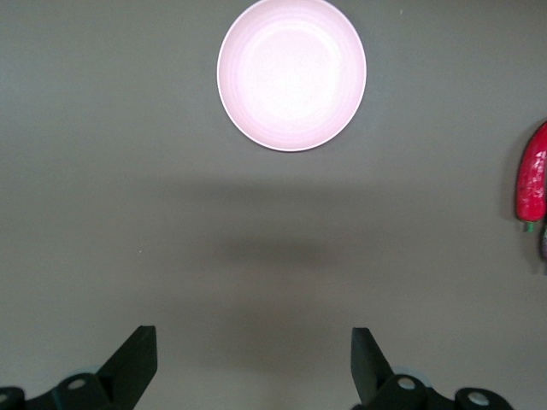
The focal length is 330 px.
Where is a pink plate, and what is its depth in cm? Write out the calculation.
Pixel: (291, 73)
Opposite edges: (217, 76), (366, 76)
Size in the image = 366 - 217 = 149 px
Real size ≈ 19.9 cm
Depth = focal length * real size / size in the image = 330 * 19.9 / 149 = 44.1 cm
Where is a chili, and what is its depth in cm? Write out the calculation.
Pixel: (531, 179)
Opposite edges: (531, 137), (531, 221)
Size in the image = 221 - 137 = 84 px
Real size ≈ 11.9 cm
Depth = focal length * real size / size in the image = 330 * 11.9 / 84 = 46.8 cm
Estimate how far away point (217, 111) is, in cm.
47.3
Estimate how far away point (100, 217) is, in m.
0.516
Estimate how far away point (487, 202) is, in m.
0.488
